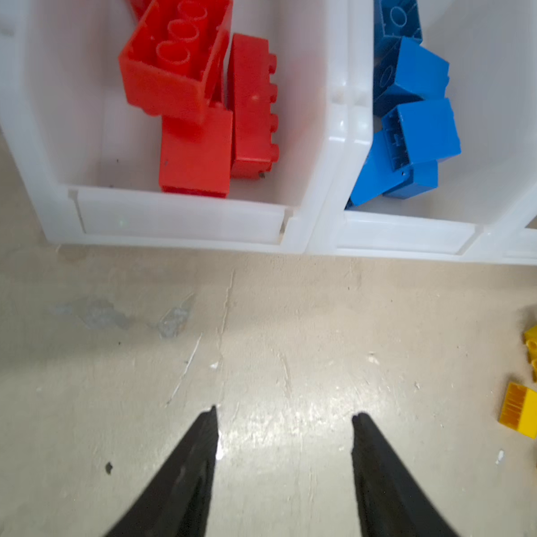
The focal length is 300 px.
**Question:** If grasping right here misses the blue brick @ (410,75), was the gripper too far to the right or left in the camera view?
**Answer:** Left

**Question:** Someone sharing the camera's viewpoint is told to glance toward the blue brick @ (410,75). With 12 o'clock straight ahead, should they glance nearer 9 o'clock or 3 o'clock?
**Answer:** 3 o'clock

